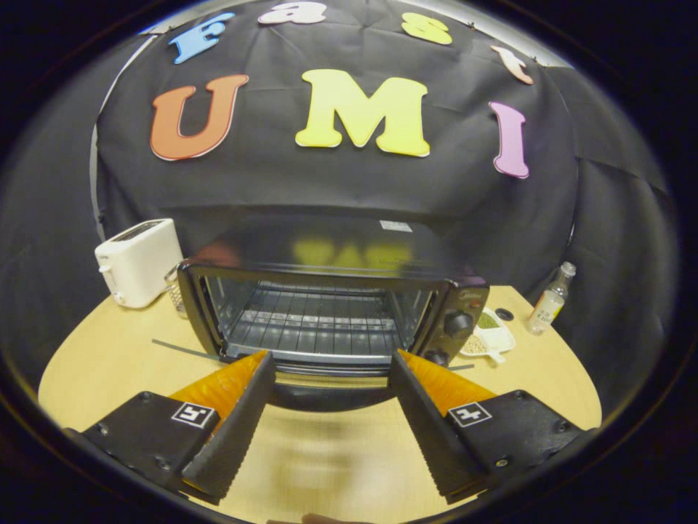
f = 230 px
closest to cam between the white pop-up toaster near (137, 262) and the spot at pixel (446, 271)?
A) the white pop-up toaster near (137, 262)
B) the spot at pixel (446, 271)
B)
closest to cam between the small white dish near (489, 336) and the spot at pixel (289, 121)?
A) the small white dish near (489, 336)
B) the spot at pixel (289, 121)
A)
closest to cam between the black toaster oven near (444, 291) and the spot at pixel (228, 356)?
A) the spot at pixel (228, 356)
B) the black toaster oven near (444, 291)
B)
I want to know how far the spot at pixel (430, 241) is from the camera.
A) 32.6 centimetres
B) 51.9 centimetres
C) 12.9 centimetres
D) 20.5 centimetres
A)
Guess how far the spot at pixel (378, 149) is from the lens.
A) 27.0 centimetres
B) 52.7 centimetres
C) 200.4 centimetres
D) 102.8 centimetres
B)
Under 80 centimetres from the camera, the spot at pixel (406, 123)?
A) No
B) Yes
B)
